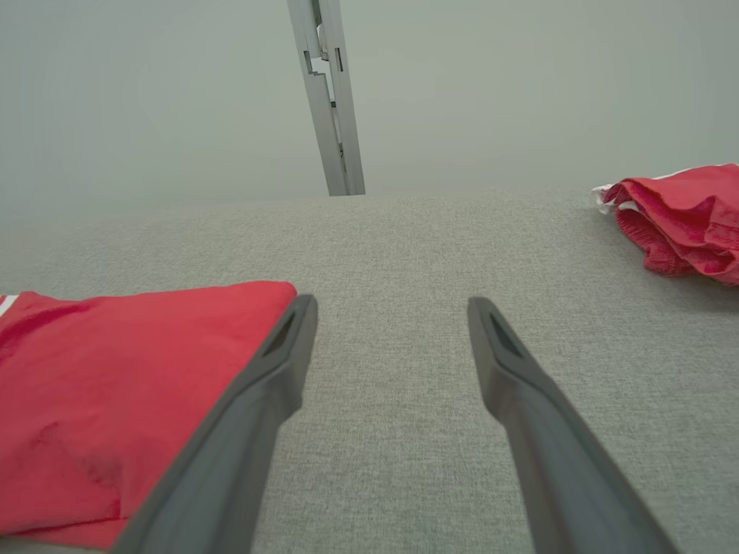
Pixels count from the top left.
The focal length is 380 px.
Quick one: depth of the surface at (123, 465)? Report lengths in inches. Format: JSON -> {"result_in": 6.6}
Depth to the surface at (144, 107), please. Report lengths in inches. Format: JSON -> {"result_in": 27.7}
What's the distance from my viewpoint to the surface at (582, 209)? Report lengths in inches. Format: JSON -> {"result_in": 13.9}
